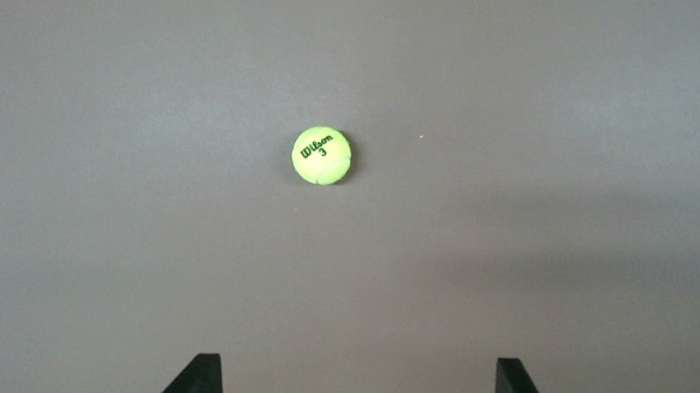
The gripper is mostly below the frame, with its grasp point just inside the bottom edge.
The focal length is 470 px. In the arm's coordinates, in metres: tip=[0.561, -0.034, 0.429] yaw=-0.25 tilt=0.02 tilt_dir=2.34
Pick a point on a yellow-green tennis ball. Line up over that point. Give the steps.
Yellow-green tennis ball: at (321, 154)
Where the gripper would land: (388, 231)
Offset right in the image ≈ -0.071 m
Offset up in the image ≈ 0.096 m
Image right, in the arm's axes = (cos(yaw), sin(yaw)) = (cos(-0.25), sin(-0.25)) = (0.969, -0.247)
Image up, in the arm's axes = (-sin(yaw), cos(yaw)) = (0.247, 0.969)
Move = offset right × image right + offset up × image up = -0.071 × (0.969, -0.247) + 0.096 × (0.247, 0.969) = (-0.045, 0.111) m
Goal = tip + move = (0.561, -0.034) + (-0.045, 0.111) = (0.516, 0.077) m
Length of the move = √((-0.045)² + 0.111²) = 0.120 m
Already lined up (within 0.02 m)? 0.120 ≥ 0.02, so no
